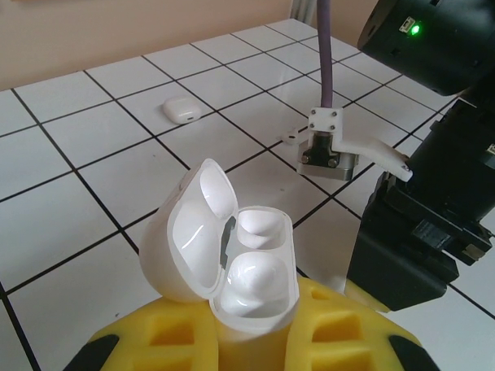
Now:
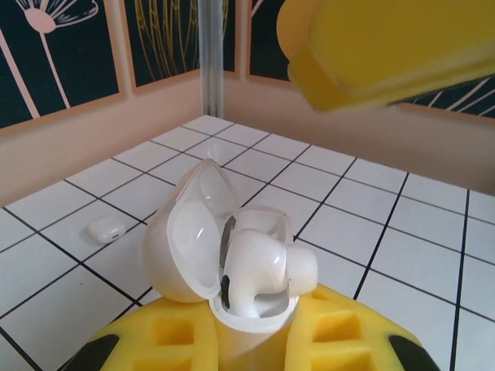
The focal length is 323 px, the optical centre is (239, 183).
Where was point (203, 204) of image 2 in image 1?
moved
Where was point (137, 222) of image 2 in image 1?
[212, 111]
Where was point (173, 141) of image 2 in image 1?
[256, 39]
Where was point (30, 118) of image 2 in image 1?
out of view
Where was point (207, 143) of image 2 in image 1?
[291, 48]
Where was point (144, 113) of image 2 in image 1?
[230, 1]
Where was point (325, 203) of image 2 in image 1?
[413, 135]
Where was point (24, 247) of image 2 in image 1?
[102, 111]
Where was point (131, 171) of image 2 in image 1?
[209, 60]
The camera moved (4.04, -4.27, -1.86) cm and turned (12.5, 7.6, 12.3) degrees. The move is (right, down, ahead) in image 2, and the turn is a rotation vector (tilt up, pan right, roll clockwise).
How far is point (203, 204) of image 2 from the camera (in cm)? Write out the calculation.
In image 1: it moved, so can't triangulate
Estimated depth ≈ 8.9 cm
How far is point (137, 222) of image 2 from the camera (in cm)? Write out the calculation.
In image 1: (212, 111)
Lens distortion: small
With the camera's turn undone = (212, 111) rotated by (-12.5, -7.6, -12.3) degrees = (162, 193)
Disparity in y = 193 − 222 = -29 px
Pixels from centre = 193 − 183 = 10 px
Depth = (focal length × move down − pixels from centre × move ahead) ÷ disparity = (323 × (-4.27) − 10 × (-1.86)) ÷ (-29) = (-1379.21 − (-18.6)) ÷ (-29) = -1360.61 ÷ (-29) = 46.9 cm
